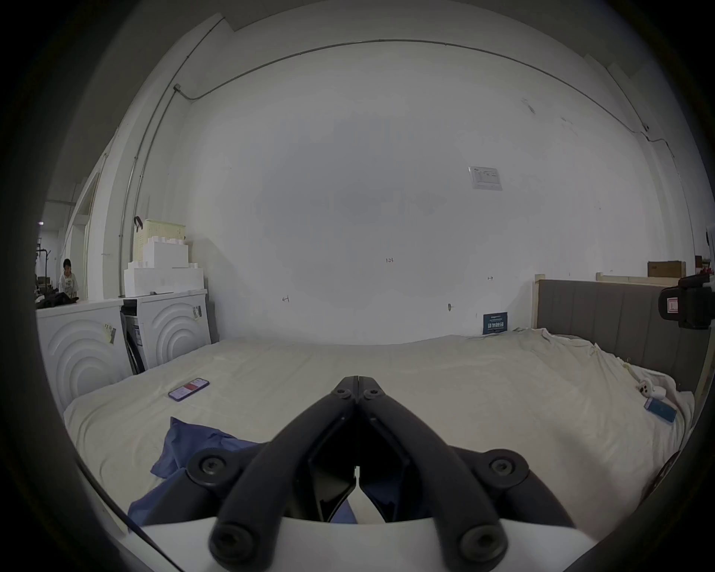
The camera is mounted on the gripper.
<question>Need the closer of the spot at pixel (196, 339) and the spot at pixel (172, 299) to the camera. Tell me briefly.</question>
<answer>Should be the spot at pixel (172, 299).</answer>
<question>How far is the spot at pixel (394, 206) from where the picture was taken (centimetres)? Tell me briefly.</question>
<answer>Roughly 116.0 centimetres.</answer>
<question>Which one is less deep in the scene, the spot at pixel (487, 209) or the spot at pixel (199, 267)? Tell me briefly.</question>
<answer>The spot at pixel (487, 209) is closer.</answer>
